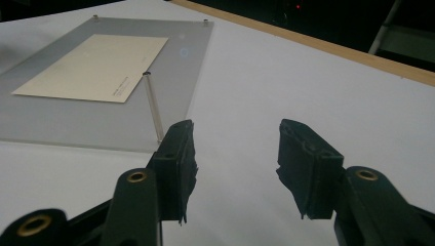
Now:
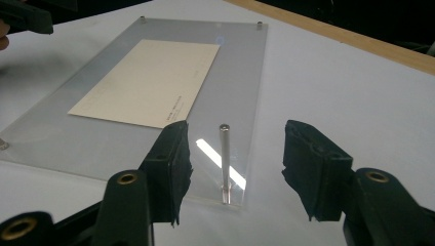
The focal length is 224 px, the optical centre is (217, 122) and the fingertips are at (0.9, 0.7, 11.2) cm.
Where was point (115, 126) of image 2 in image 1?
[62, 102]
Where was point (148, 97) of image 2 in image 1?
[96, 78]
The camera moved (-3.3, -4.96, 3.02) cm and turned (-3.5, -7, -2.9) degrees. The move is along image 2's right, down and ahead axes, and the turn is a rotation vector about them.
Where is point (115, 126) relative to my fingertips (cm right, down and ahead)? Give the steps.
In image 1: (62, 102)
Lens distortion: small
Corrected for the turn = (62, 102) rotated by (3.5, 7, 2.9) degrees = (100, 83)
Disparity in y = 83 - 126 = -43 px
Pixels from centre = 83 - 122 = -39 px
Depth = (focal length * move down - pixels from centre * move ahead) / disparity = (224 * (-4.96) - (-39) * 3.02) / (-43) = (-1111.04 - (-117.78)) / (-43) = -993.26 / (-43) = 23.1 cm
Right of the camera = (x - centre x) * depth / focal length = (115 - 217) * 23.1 / 224 = -10.5 cm
Down from the camera = (y - centre y) * depth / focal length = (126 - 122) * 23.1 / 224 = 0.4 cm
Offset = (right, down, depth) - fingertips = (-10.5, 0.4, 23.1) - (0.9, 0.7, 11.2) = (-11.4, -0.3, 11.9) cm
Between the fingers? no
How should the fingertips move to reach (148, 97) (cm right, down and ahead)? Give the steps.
In image 1: (96, 78)
Lens distortion: small
Corrected for the turn = (96, 78) rotated by (3.5, 7, 2.9) degrees = (130, 61)
Disparity in y = 61 - 97 = -36 px
Pixels from centre = 61 - 122 = -61 px
Depth = (focal length * move down - pixels from centre * move ahead) / disparity = (224 * (-4.96) - (-61) * 3.02) / (-36) = (-1111.04 - (-184.22)) / (-36) = -926.82 / (-36) = 25.7 cm
Right of the camera = (x - centre x) * depth / focal length = (148 - 217) * 25.7 / 224 = -7.9 cm
Down from the camera = (y - centre y) * depth / focal length = (97 - 122) * 25.7 / 224 = -2.9 cm
Offset = (right, down, depth) - fingertips = (-7.9, -2.9, 25.7) - (0.9, 0.7, 11.2) = (-8.8, -3.6, 14.5) cm
Between the fingers? no
